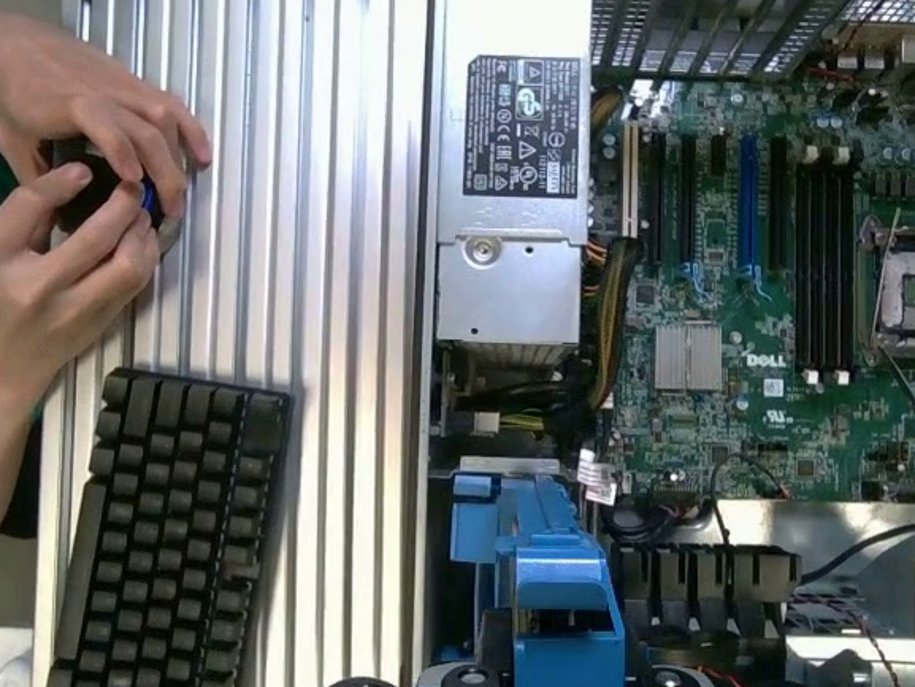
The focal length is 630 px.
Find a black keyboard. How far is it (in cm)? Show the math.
Location: (184, 468)
Endpoints: (72, 560), (251, 595)
Span in the image = sqrt((251 - 72)^2 + (595 - 560)^2) = 182 px
Physical span: about 11.5 cm
Distance from the camera = focal length * physical span / span in the image = 630 * 11.5 / 182 = 39.8 cm
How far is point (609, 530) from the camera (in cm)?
40.5
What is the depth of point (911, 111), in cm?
41.9
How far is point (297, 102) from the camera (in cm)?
44.3
